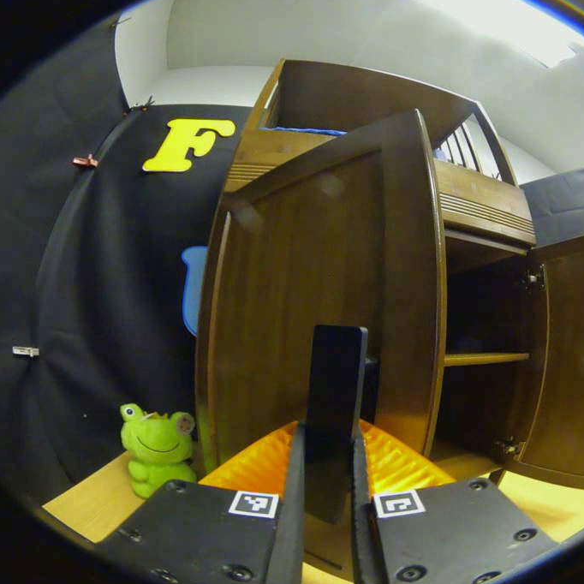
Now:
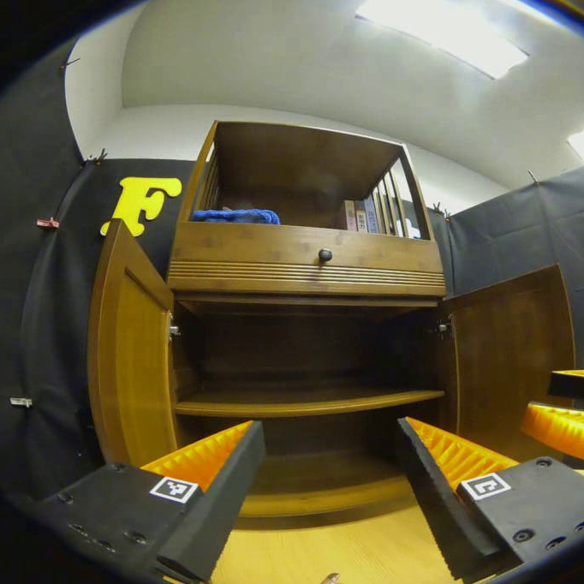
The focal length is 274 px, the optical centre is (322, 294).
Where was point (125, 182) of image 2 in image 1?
[174, 123]
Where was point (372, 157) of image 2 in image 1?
[448, 104]
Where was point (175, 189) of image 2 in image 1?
[228, 130]
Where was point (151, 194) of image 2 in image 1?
[202, 134]
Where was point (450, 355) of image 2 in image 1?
[539, 312]
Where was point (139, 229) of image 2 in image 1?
[185, 164]
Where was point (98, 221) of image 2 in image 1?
[141, 159]
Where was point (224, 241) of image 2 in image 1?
[298, 149]
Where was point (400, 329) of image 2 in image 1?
[475, 285]
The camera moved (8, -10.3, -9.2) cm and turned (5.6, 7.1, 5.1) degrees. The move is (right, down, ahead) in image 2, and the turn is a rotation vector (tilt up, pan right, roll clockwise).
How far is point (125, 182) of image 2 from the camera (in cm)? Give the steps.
In image 1: (174, 123)
Lens distortion: too large to triangulate
Depth ≈ 84.5 cm
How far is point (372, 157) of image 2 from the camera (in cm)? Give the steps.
In image 1: (448, 104)
Lens distortion: too large to triangulate
Depth ≈ 81.2 cm
